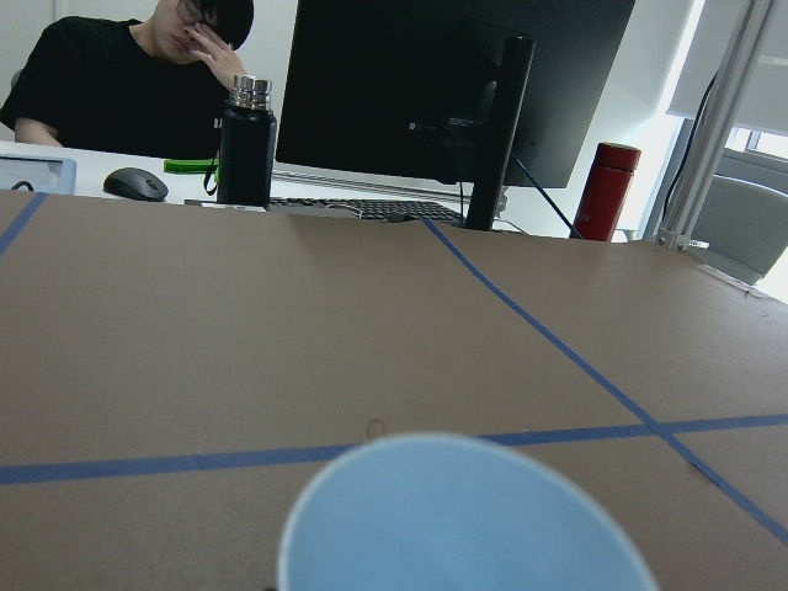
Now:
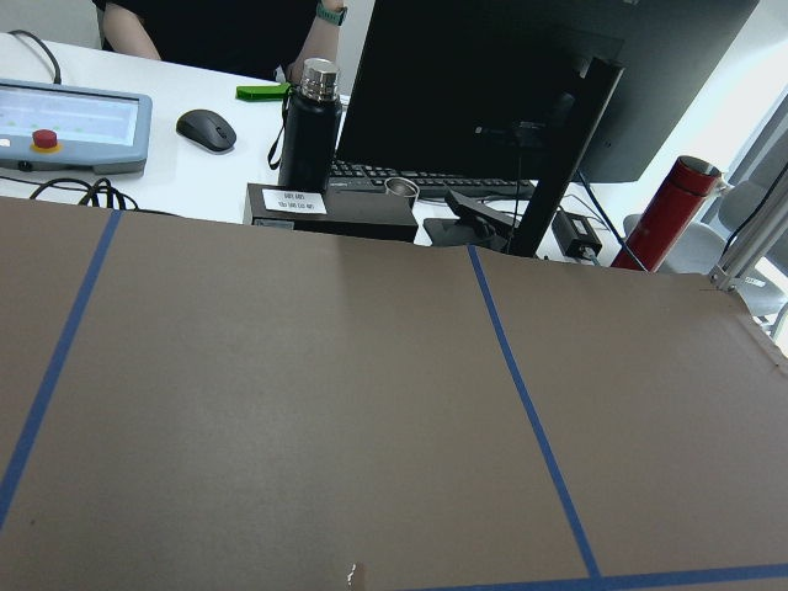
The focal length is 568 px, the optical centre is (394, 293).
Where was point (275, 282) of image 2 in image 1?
[226, 236]
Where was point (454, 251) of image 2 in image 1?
[410, 224]
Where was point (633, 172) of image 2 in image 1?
[560, 178]
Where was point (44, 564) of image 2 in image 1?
out of view
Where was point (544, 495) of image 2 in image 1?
[568, 369]
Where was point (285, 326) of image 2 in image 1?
[243, 262]
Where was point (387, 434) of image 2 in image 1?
[378, 329]
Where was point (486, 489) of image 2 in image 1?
[503, 366]
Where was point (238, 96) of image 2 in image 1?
[166, 169]
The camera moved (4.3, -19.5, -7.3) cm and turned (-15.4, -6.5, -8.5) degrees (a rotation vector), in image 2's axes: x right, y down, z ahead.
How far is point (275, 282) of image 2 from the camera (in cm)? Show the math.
Match in image 1: (226, 236)
Lens distortion: small
Without the rotation = (226, 236) rotated by (15.4, 6.5, 8.5) degrees = (307, 56)
Shift in y = 56 - 282 = -226 px
Pixels from centre = 56 - 293 = -237 px
Depth = (focal length * move down - pixels from centre * move ahead) / shift = (568 * (-19.5) - (-237) * (-7.3)) / (-226) = (-11076 - 1730.1) / (-226) = -12806.1 / (-226) = 56.7 cm
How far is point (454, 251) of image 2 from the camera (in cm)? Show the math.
Match in image 1: (410, 224)
Lens distortion: small
Without the rotation = (410, 224) rotated by (15.4, 6.5, 8.5) degrees = (502, 67)
Shift in y = 67 - 251 = -184 px
Pixels from centre = 67 - 293 = -226 px
Depth = (focal length * move down - pixels from centre * move ahead) / shift = (568 * (-19.5) - (-226) * (-7.3)) / (-184) = (-11076 - 1649.8) / (-184) = -12725.8 / (-184) = 69.2 cm
